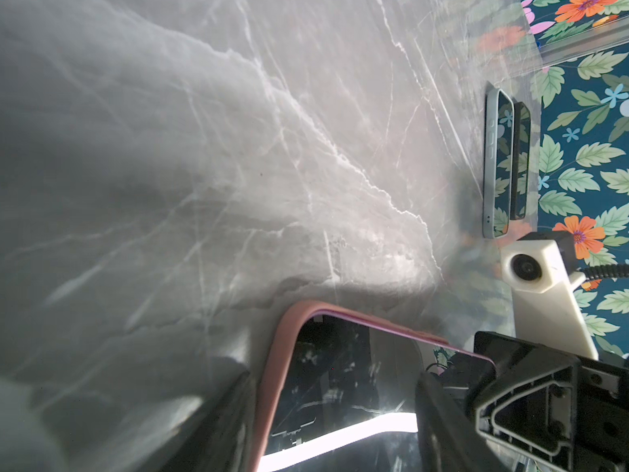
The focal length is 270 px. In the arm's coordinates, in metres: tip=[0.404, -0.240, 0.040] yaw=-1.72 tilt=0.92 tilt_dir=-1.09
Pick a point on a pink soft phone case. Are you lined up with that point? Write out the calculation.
Pink soft phone case: pixel (307, 309)
Spot straight below the gripper: (288, 365)
Gap right in the picture ≈ 0.004 m
Gap up in the picture ≈ 0.022 m
Picture right, in the arm's axes = (cos(yaw), sin(yaw)) = (cos(-1.72), sin(-1.72)) = (-0.149, -0.989)
Picture up, in the arm's axes = (-sin(yaw), cos(yaw)) = (0.989, -0.149)
Move = gap right * picture right + gap up * picture up = 0.004 * (-0.149, -0.989) + 0.022 * (0.989, -0.149) = (0.021, -0.007) m
New position = tip + move = (0.404, -0.240) + (0.021, -0.007) = (0.425, -0.247) m
Length of the move = sqrt(0.021^2 + (-0.007)^2) = 0.022 m
Lined up (within 0.02 m)? 0.022 >= 0.02, so no
